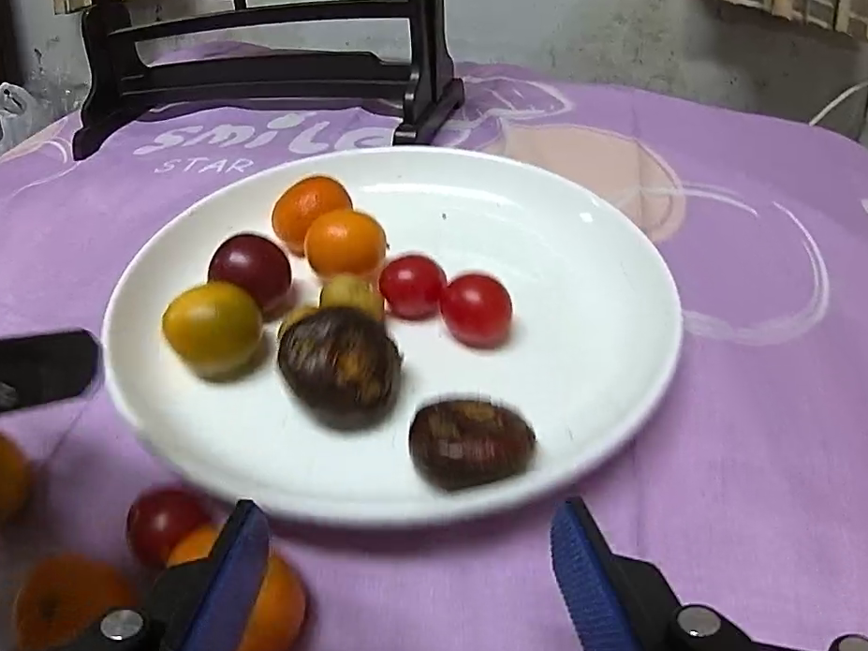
Is the tomato at (476, 303) small enough across to fit a 1.5cm opening? Reply YES or NO. NO
Find the real distance, not the image one, between the dark brown round fruit at (246, 260) and the tomato at (476, 303). Give it in cm. Just the number. 10.2
